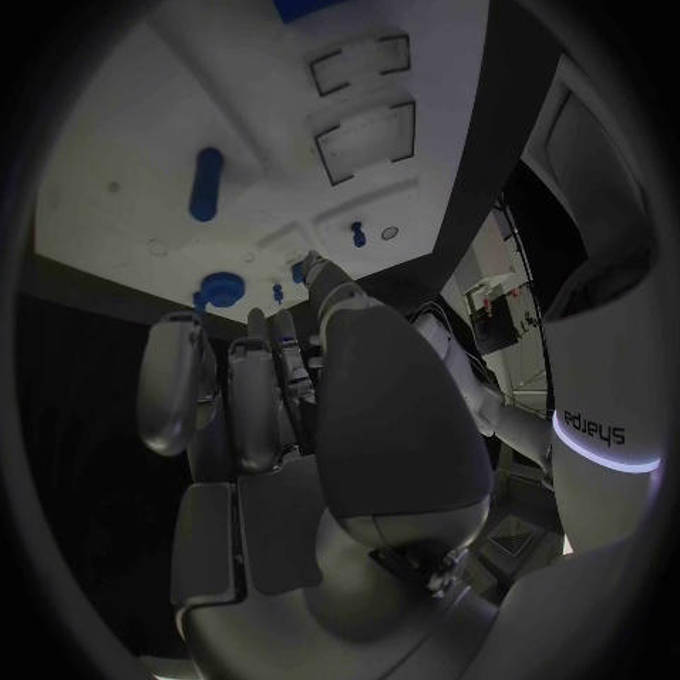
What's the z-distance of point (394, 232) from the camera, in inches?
Point (394, 232) sits about 8.8 in away.

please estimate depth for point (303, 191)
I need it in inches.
5.8 in.

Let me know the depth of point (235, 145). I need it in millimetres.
Roughly 84 mm from the viewpoint.

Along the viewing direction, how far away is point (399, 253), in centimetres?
About 27.9 cm.

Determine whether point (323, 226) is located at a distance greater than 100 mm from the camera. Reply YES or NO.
YES

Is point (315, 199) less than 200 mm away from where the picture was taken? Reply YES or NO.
YES

